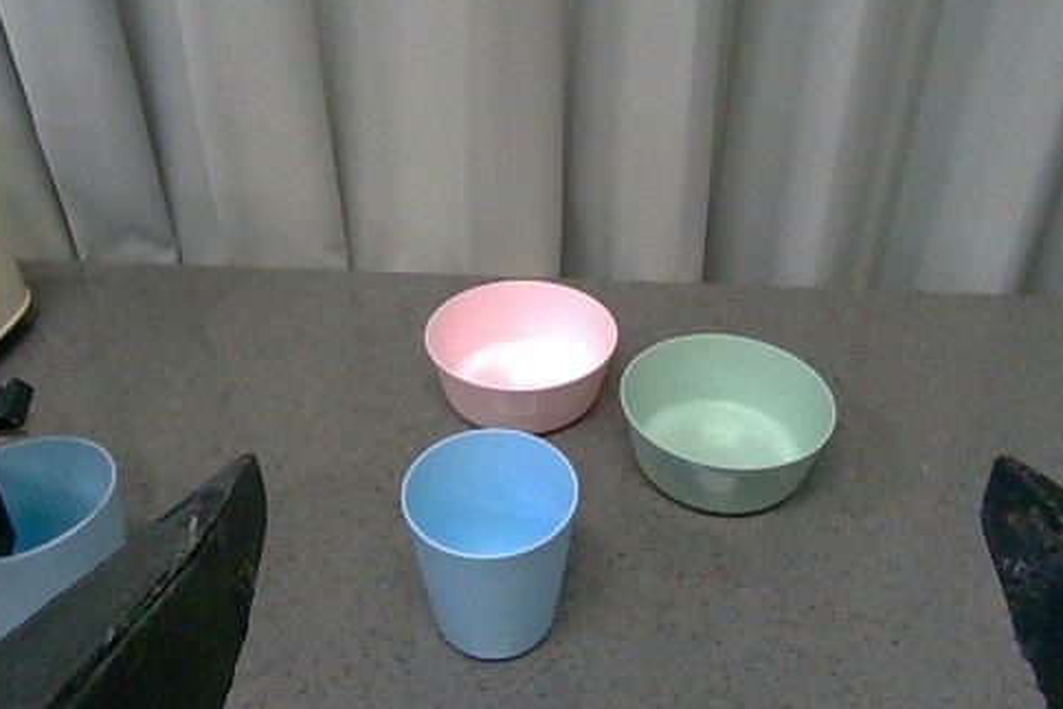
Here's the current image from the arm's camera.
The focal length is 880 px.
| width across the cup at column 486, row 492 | 65 millimeters |
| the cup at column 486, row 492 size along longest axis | 103 millimeters |
